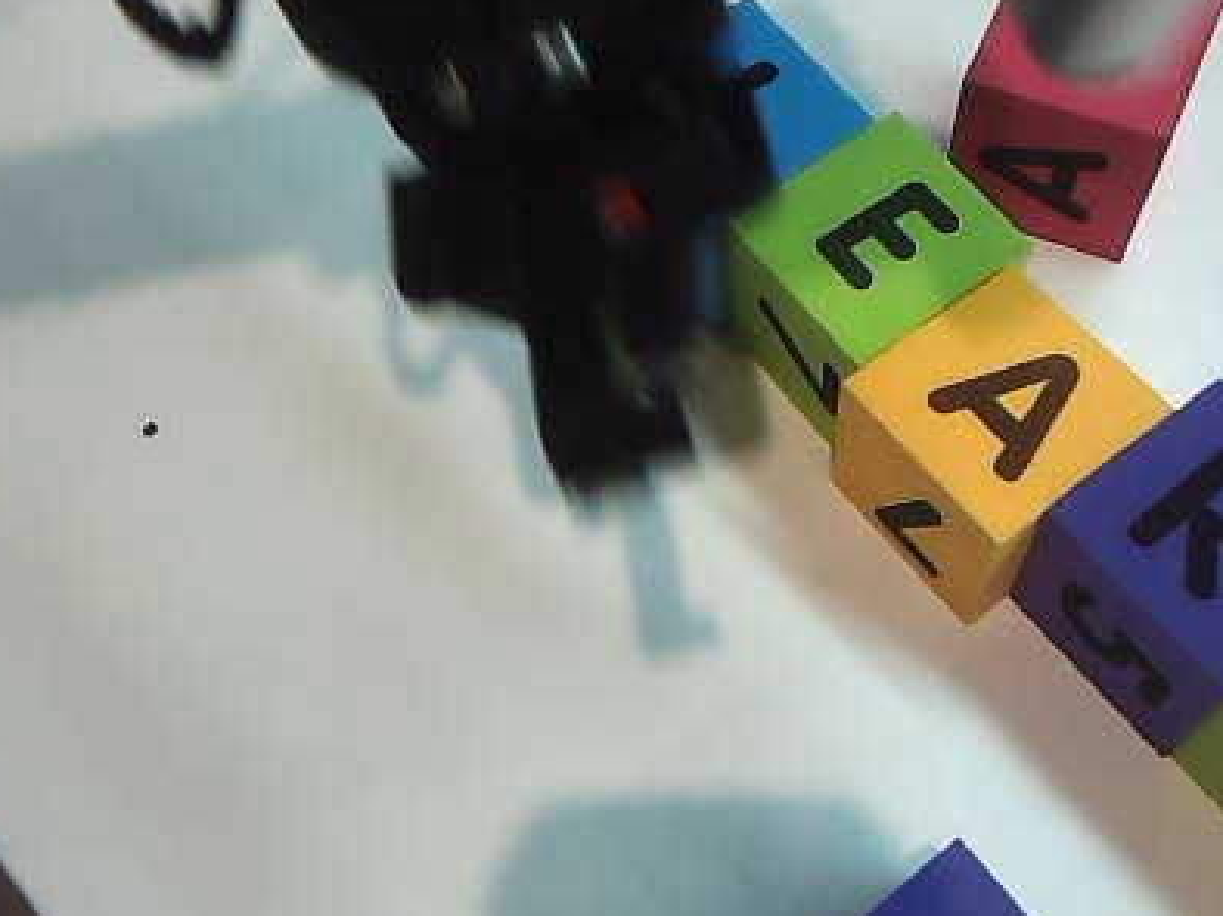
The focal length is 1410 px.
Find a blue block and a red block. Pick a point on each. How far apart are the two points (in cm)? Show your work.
Blue block: pixel (811, 110), depth ≈ 33.9 cm
Red block: pixel (1066, 153), depth ≈ 34.7 cm
Difference in the image plane ≈ 6.4 cm
Depth difference = 34.7 − 33.9 = 0.8 cm
Total distance = √(difference in the image plane² + depth difference²) = √(6.4² + 0.8²) = 6.4 cm
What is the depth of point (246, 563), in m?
0.355
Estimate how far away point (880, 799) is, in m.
0.322
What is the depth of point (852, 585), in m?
0.344
